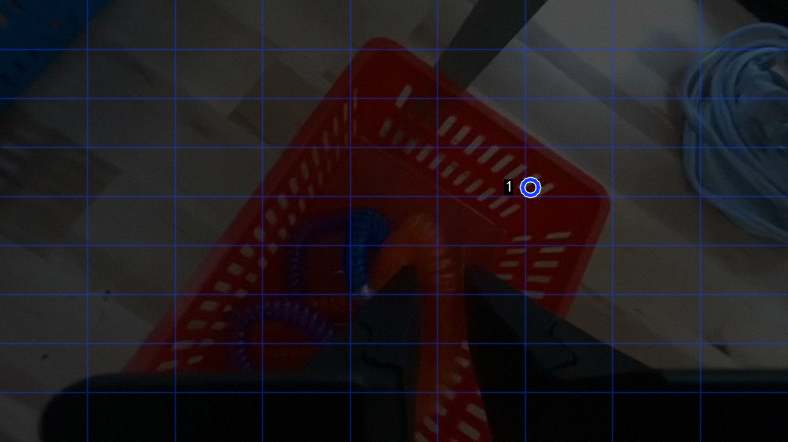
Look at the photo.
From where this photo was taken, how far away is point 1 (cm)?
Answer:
Approx. 18.2 cm.
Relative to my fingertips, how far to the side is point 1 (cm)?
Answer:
Right 4.2 cm.
